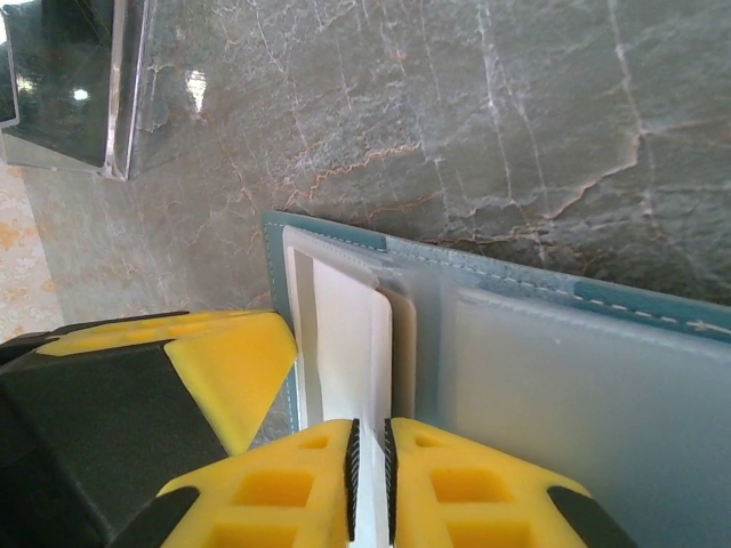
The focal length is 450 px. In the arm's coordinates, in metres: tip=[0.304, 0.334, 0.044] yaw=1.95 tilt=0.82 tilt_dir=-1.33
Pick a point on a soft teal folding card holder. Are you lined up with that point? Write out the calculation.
Soft teal folding card holder: pixel (537, 378)
Spot straight below the gripper: (384, 430)
Offset right in the image ≈ 0.029 m
Offset up in the image ≈ 0.023 m
Image right, in the arm's axes = (cos(yaw), sin(yaw)) = (cos(1.95), sin(1.95)) = (-0.370, 0.929)
Image up, in the arm's axes = (-sin(yaw), cos(yaw)) = (-0.929, -0.370)
Move = offset right × image right + offset up × image up = 0.029 × (-0.370, 0.929) + 0.023 × (-0.929, -0.370) = (-0.032, 0.018) m
Target = tip + move = (0.304, 0.334) + (-0.032, 0.018) = (0.272, 0.352) m
Length of the move = √((-0.032)² + 0.018²) = 0.037 m
Lined up (within 0.02 m)? 0.037 ≥ 0.02, so no
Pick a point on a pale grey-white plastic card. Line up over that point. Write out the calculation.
Pale grey-white plastic card: pixel (344, 343)
Spot straight below the gripper: (384, 430)
Offset right in the image ≈ -0.023 m
Offset up in the image ≈ 0.008 m
Image right, in the arm's axes = (cos(yaw), sin(yaw)) = (cos(1.95), sin(1.95)) = (-0.370, 0.929)
Image up, in the arm's axes = (-sin(yaw), cos(yaw)) = (-0.929, -0.370)
Move = offset right × image right + offset up × image up = -0.023 × (-0.370, 0.929) + 0.008 × (-0.929, -0.370) = (0.001, -0.024) m
Target = tip + move = (0.304, 0.334) + (0.001, -0.024) = (0.305, 0.310) m
Length of the move = √(0.001² + (-0.024)²) = 0.024 m
Lined up before the move (within 0.02 m)? 0.024 ≥ 0.02, so no
